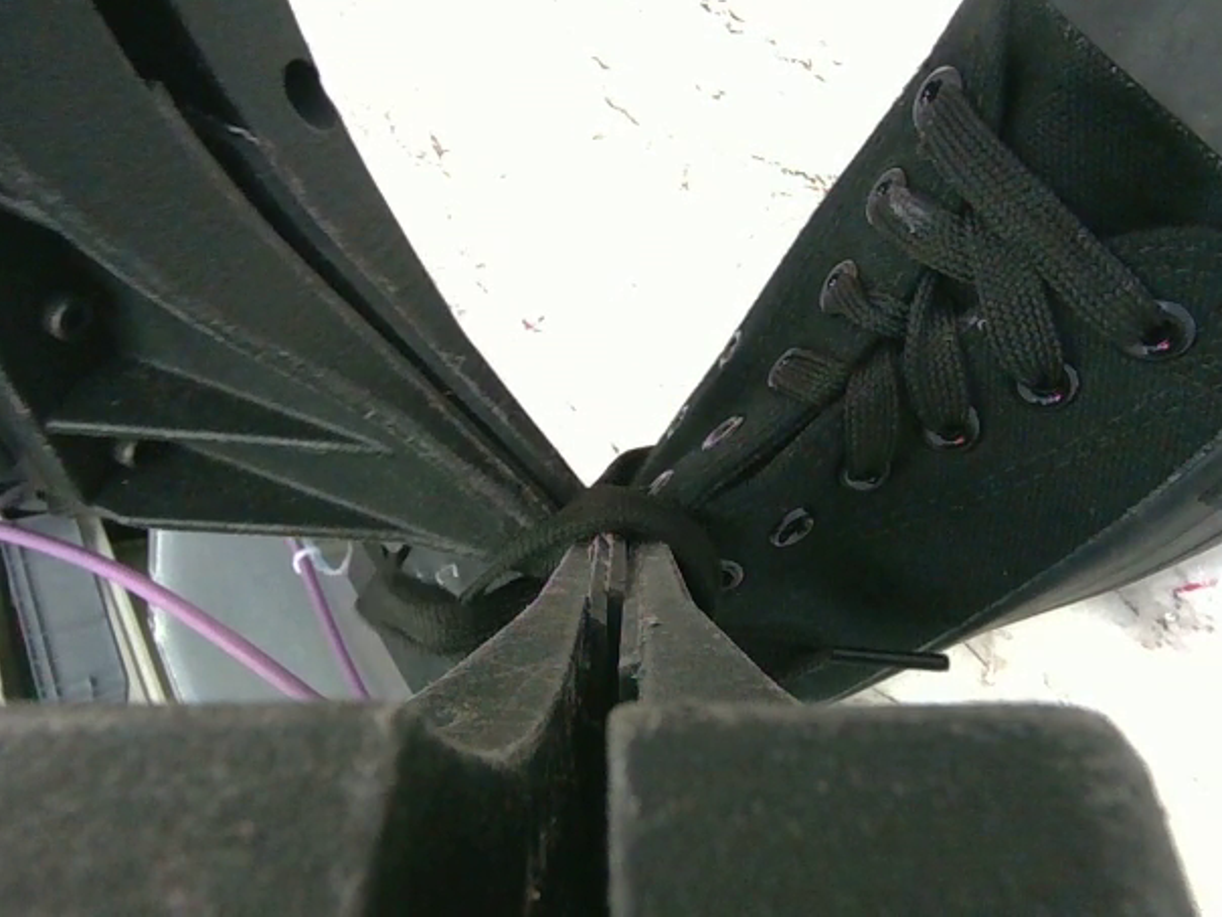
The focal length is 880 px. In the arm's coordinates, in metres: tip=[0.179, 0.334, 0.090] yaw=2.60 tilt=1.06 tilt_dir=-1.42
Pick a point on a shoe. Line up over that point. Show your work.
Shoe: pixel (1140, 280)
Spot straight below the gripper: (629, 547)
Gap right in the image ≈ 0.067 m
Gap up in the image ≈ 0.042 m
Image right, in the arm's axes = (cos(yaw), sin(yaw)) = (cos(2.60), sin(2.60)) = (-0.857, 0.516)
Image up, in the arm's axes = (-sin(yaw), cos(yaw)) = (-0.516, -0.857)
Move = gap right · image right + gap up · image up = 0.067 · (-0.857, 0.516) + 0.042 · (-0.516, -0.857) = (-0.079, -0.001) m
Goal = tip + move = (0.179, 0.334) + (-0.079, -0.001) = (0.100, 0.333) m
Length of the move = √((-0.079)² + (-0.001)²) = 0.079 m
Already lined up (within 0.02 m)? 0.079 ≥ 0.02, so no
